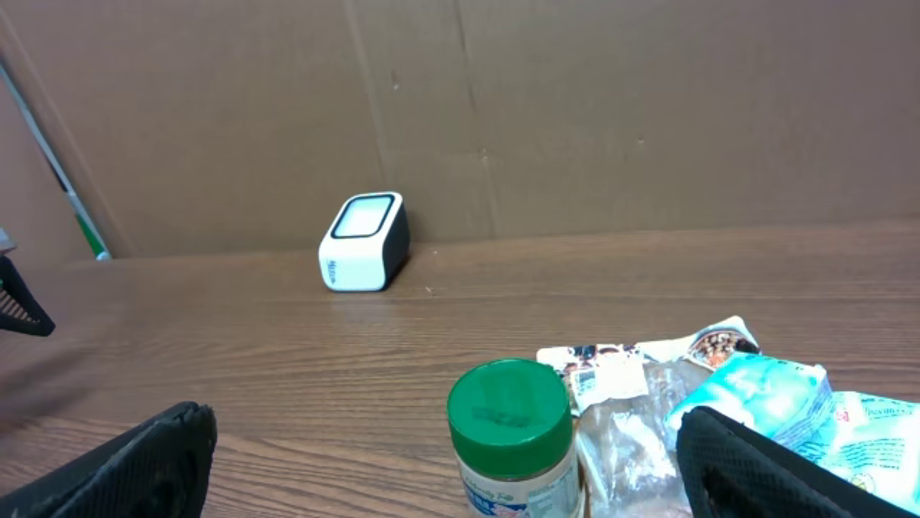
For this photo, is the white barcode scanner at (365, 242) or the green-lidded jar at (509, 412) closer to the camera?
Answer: green-lidded jar
